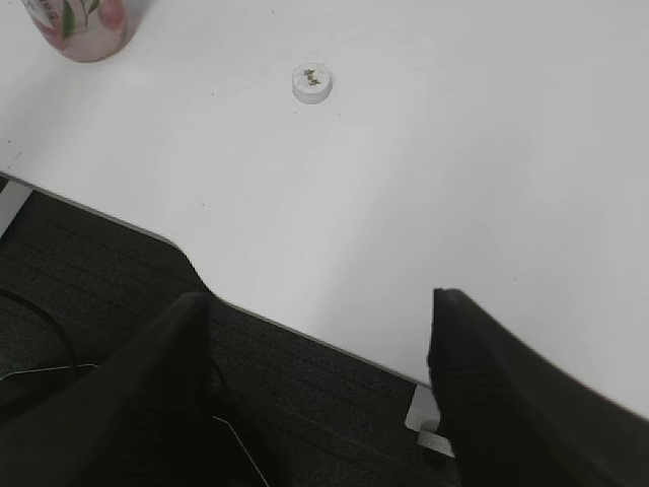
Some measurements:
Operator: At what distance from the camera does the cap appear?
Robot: 37.1 cm
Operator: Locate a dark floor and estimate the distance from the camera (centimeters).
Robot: (x=90, y=294), 111.3 cm
